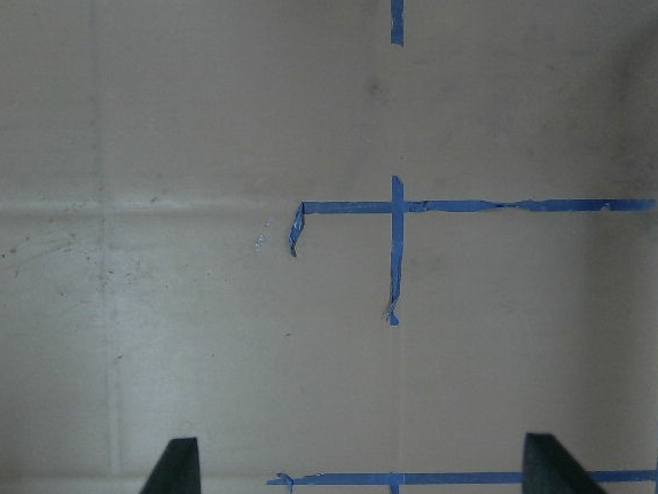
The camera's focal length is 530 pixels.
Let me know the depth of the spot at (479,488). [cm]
approx. 47.8 centimetres
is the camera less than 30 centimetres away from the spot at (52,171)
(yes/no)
no
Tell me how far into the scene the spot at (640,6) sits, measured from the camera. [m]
approx. 0.452 metres
